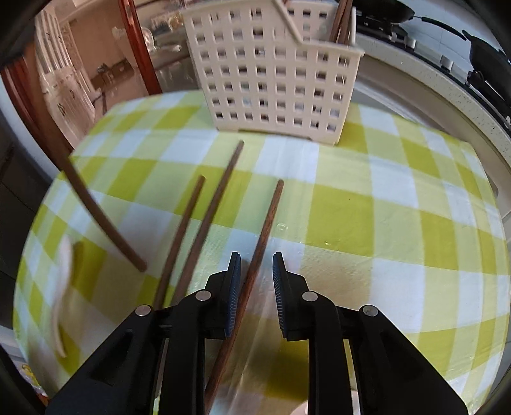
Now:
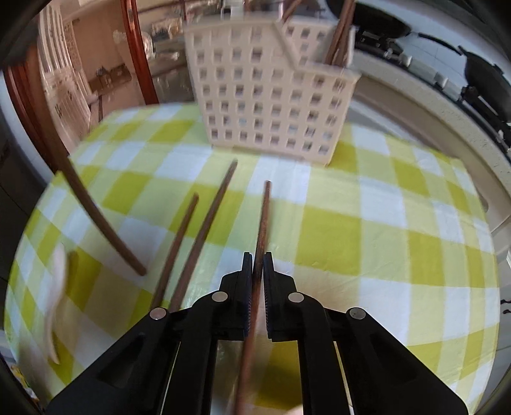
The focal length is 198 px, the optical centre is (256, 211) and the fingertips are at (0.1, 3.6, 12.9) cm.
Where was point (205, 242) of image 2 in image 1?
[212, 224]
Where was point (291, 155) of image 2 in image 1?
[298, 136]
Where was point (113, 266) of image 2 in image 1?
[118, 253]
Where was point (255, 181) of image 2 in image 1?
[262, 161]
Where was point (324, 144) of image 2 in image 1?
[332, 123]
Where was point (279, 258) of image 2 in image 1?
[289, 239]
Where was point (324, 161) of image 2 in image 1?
[332, 140]
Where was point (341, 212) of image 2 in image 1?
[351, 191]
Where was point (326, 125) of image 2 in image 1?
[333, 103]
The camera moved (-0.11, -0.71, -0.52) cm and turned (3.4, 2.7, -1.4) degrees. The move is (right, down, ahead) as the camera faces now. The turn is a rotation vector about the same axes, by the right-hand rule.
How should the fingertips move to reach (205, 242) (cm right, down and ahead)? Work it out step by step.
Match in image 1: (212, 224)
Lens distortion: small
Corrected for the turn = (212, 224) rotated by (-3.4, -2.7, 1.4) degrees = (201, 235)
Parallax in y = 235 − 242 = -7 px, too small to triangulate
Estimated depth ≈ 15.6 cm
Right of the camera ≈ -4.2 cm
Down from the camera ≈ 2.6 cm
From the fingertips = (right, down, depth) − fingertips = (-4.2, 2.6, 15.6) − (0.1, 3.6, 12.9) = (-4.3, -1.0, 2.7) cm
Between the fingers? no
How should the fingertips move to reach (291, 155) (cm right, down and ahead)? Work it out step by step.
Match in image 1: (298, 136)
Lens distortion: small
Corrected for the turn = (298, 136) rotated by (-3.4, -2.7, 1.4) degrees = (289, 151)
Parallax in y = 151 − 155 = -4 px, too small to triangulate
Estimated depth ≈ 20.0 cm
Right of the camera ≈ 3.7 cm
Down from the camera ≈ -5.9 cm
From the fingertips = (right, down, depth) − fingertips = (3.7, -5.9, 20.0) − (0.1, 3.6, 12.9) = (3.6, -9.5, 7.1) cm
Between the fingers? no
